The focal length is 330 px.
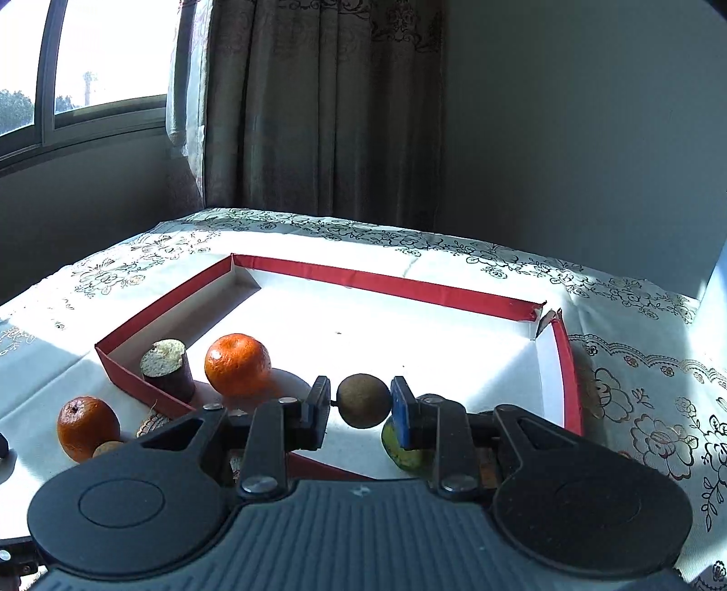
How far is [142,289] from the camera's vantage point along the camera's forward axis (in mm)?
343

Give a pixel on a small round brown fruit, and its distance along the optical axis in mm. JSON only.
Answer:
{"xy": [363, 400], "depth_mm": 124}

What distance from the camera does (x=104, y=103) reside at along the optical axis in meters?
0.567

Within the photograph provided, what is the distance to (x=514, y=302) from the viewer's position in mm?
277

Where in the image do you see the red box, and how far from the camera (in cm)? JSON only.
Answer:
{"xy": [390, 280], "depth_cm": 30.6}

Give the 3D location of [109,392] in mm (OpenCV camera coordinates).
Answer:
(-189, 67, 201)

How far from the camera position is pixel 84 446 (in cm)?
13.2

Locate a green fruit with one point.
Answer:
(400,449)

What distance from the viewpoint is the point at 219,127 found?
2.097 ft

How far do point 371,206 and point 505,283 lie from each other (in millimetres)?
738

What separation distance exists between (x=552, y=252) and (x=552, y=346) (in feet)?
3.081

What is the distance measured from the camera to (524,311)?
0.275 m

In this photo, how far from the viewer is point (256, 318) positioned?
297mm

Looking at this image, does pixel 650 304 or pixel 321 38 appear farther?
pixel 321 38

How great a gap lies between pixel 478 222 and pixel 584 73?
0.689 metres

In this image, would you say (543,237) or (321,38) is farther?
(543,237)

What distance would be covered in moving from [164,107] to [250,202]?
1.260 ft

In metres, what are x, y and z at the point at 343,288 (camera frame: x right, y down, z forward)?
(-0.015, -0.014, 0.319)

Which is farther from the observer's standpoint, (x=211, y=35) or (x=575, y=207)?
(x=575, y=207)

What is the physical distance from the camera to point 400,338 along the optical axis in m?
0.279
